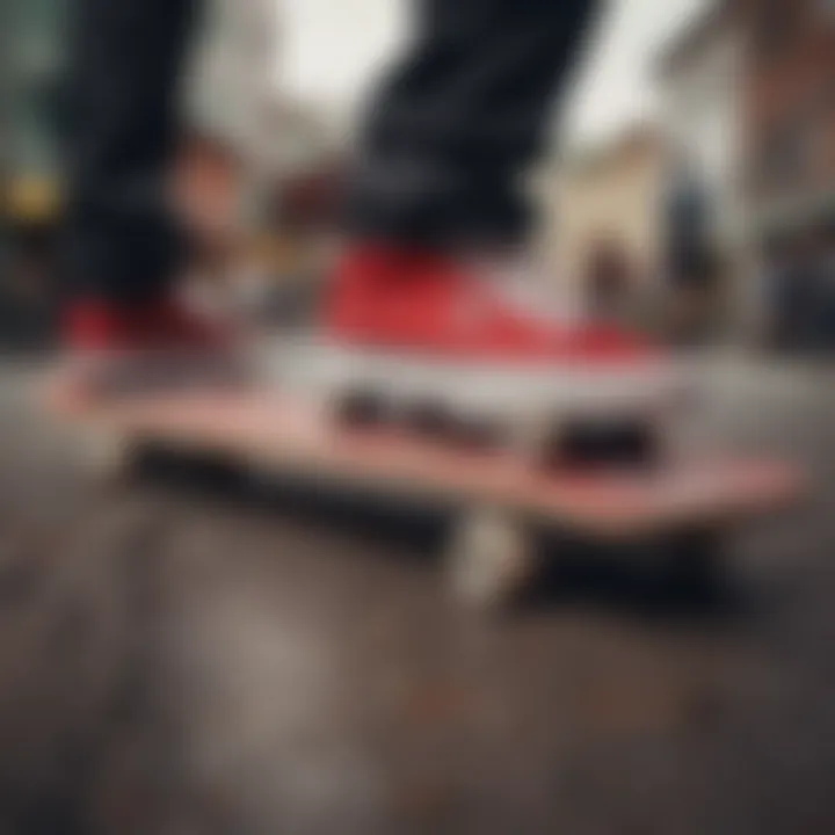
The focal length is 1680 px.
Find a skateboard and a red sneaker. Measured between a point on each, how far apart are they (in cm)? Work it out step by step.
Skateboard: at (456, 478), depth: about 118.4 cm
Red sneaker: at (474, 343), depth: about 122.7 cm
Offset in the image plane: about 9.8 cm
Depth offset = 122.7 - 118.4 = 4.3 cm
Straight-line distance = sqrt(offset in the image plane^2 + depth offset^2) = sqrt(9.8^2 + 4.3^2) = 10.7 cm
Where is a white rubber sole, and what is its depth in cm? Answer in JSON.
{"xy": [480, 385], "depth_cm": 121.5}
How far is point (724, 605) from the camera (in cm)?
112.1
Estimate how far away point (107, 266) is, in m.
1.622
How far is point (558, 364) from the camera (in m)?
1.175
